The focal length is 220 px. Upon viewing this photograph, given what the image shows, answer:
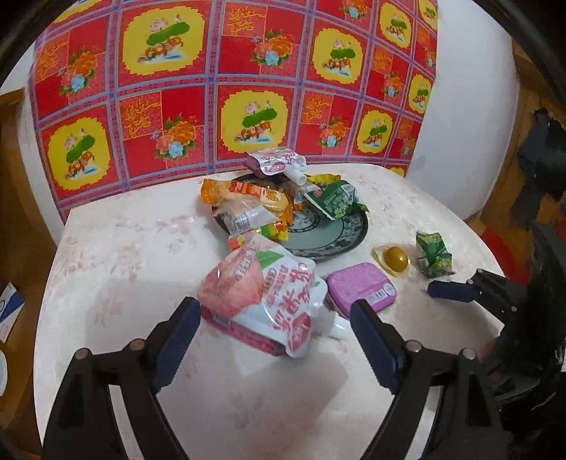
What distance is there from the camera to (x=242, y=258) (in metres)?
0.149

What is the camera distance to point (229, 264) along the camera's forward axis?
0.147 metres

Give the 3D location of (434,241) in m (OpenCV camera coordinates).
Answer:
(0.175, 0.000, 0.189)

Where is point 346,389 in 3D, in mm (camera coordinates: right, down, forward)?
(48, 98, 112)

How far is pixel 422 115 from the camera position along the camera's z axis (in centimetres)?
42.9

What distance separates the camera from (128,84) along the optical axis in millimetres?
186

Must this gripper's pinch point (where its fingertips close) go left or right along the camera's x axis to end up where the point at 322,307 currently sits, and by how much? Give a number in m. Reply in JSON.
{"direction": "right", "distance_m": 0.034}

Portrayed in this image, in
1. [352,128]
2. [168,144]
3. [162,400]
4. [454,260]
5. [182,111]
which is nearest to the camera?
[162,400]

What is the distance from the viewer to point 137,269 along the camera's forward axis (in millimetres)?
169

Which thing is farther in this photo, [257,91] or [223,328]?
[257,91]

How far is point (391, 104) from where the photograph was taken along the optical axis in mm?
377

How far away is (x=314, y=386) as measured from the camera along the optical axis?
11.4 centimetres

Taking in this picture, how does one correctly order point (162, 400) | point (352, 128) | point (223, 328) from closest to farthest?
point (162, 400) < point (223, 328) < point (352, 128)

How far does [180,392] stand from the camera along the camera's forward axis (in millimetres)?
101

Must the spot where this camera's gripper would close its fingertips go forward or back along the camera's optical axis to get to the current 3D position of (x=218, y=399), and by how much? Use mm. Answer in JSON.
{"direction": "back", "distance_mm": 28}

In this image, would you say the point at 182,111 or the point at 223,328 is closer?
the point at 223,328

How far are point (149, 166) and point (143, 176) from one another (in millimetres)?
19

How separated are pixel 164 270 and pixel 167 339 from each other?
0.377 ft

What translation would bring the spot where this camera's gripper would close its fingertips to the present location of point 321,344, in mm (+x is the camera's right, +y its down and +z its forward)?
(33, 38, 8)

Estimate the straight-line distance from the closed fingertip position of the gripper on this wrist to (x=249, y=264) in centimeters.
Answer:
2.9

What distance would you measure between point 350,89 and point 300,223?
1.024 ft

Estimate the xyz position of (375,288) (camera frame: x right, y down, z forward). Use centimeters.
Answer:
(8.2, 3.8, 15.8)

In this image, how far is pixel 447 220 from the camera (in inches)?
11.29

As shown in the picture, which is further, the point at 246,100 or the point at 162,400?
the point at 246,100

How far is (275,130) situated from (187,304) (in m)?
0.329

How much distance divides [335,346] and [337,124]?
0.398 metres

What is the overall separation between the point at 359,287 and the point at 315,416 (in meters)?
0.102
